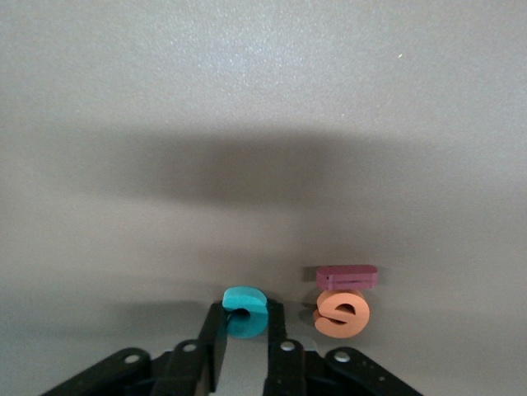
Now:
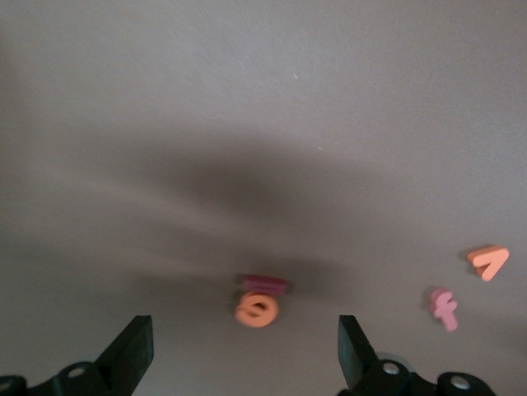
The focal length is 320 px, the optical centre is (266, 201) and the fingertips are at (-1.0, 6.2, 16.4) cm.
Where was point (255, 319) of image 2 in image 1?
[343, 326]
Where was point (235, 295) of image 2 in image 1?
[310, 297]
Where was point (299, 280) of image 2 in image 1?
[393, 264]
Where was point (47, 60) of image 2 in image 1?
out of view
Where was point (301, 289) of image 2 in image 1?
[398, 277]
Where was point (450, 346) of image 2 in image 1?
out of view
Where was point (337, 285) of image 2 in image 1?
[449, 264]
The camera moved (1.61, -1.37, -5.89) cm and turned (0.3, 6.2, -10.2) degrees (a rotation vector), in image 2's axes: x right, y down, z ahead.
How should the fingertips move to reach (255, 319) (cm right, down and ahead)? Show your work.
Match in image 1: (343, 326)
Lens distortion: small
With the camera's turn undone = (343, 326) rotated by (-0.3, -6.2, 10.2) degrees = (284, 334)
Shift in x = 284 − 255 = 29 px
Pixels from centre = 284 − 266 = 18 px
Depth = (focal length × move right − pixels from centre × move ahead) / shift = (320 × 1.61 − 18 × (-5.89)) / 29 = (515.2 − (-106.02)) / 29 = 621.22 / 29 = 21.4 cm
Right of the camera = (x − centre x) × depth / focal length = (255 − 266) × 21.4 / 320 = -0.7 cm
Down from the camera = (y − centre y) × depth / focal length = (319 − 201) × 21.4 / 320 = 7.9 cm
From the fingertips = (right, down, depth) − fingertips = (-0.7, 7.9, 21.4) − (-1.0, 6.2, 16.4) = (0.3, 1.7, 5.0) cm
Would the fingertips close on that exact spot? no
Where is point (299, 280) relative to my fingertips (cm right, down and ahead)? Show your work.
Match in image 1: (393, 264)
Lens distortion: small
With the camera's turn undone = (393, 264) rotated by (-0.3, -6.2, 10.2) degrees = (342, 281)
Shift in x = 342 − 299 = 43 px
Pixels from centre = 342 − 266 = 76 px
Depth = (focal length × move right − pixels from centre × move ahead) / shift = (320 × 1.61 − 76 × (-5.89)) / 43 = (515.2 − (-447.64)) / 43 = 962.84 / 43 = 22.4 cm
Right of the camera = (x − centre x) × depth / focal length = (299 − 266) × 22.4 / 320 = 2.3 cm
Down from the camera = (y − centre y) × depth / focal length = (280 − 201) × 22.4 / 320 = 5.5 cm
From the fingertips = (right, down, depth) − fingertips = (2.3, 5.5, 22.4) − (-1.0, 6.2, 16.4) = (3.3, -0.7, 6.0) cm
Would the fingertips close on that exact spot? no
